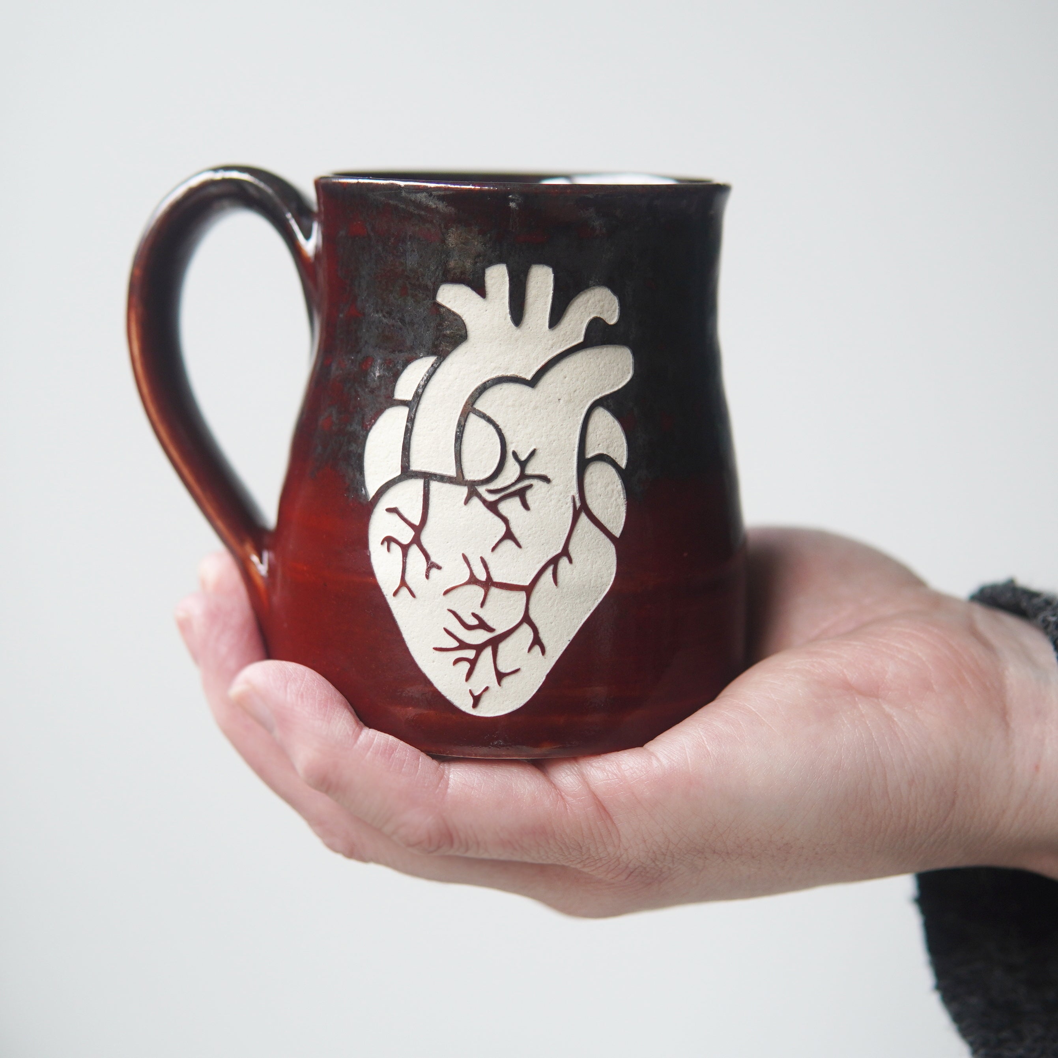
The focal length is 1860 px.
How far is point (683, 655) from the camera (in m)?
0.364
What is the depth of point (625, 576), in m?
0.354
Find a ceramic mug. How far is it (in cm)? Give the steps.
Pixel: (484, 450)
Endpoints: (323, 179), (653, 733)
Span in pixels = √((653 − 323)² + (733 − 179)²) = 645 px
Actual span ≈ 12.2 cm
Distance = focal length × actual span / span in pixels = 1860 × 12.2 / 645 = 35.2 cm
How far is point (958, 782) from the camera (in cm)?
37.5
